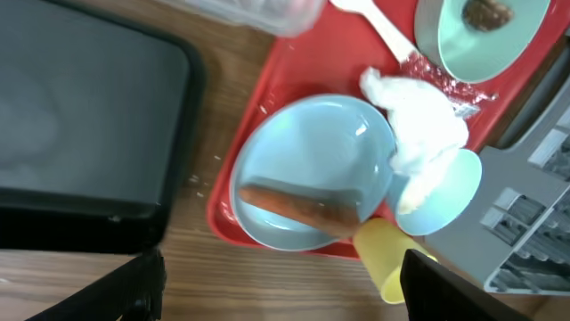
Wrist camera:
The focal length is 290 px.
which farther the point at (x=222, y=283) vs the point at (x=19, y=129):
point at (x=222, y=283)
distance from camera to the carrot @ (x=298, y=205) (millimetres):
316
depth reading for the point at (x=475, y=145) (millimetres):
377
